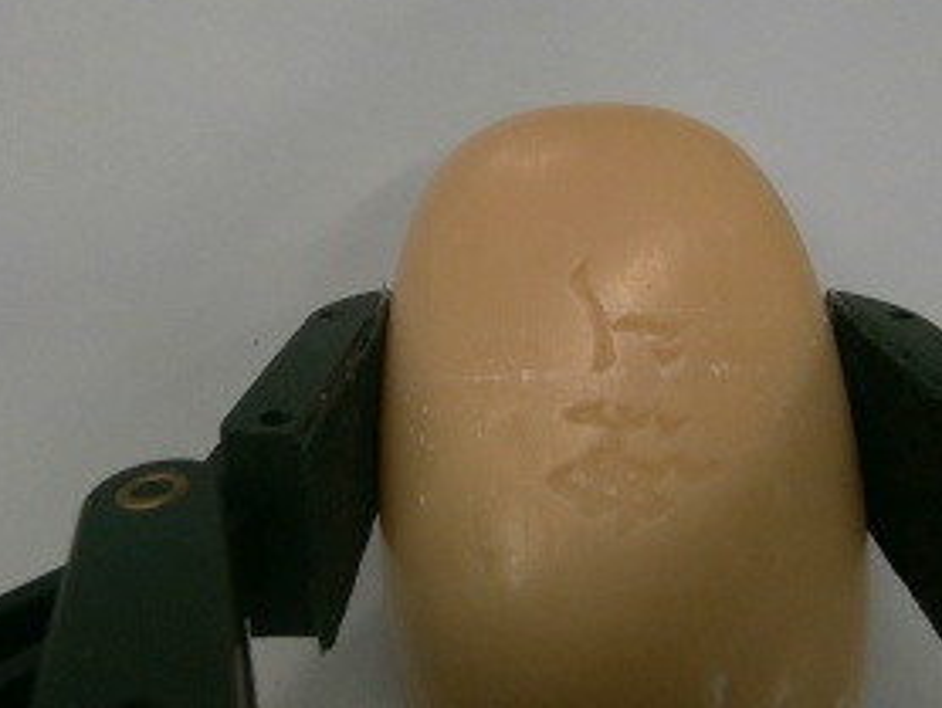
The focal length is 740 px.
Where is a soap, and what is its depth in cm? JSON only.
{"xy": [625, 536], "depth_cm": 7.1}
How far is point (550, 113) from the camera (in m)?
0.098
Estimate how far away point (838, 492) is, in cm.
7.9
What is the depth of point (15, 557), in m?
0.110
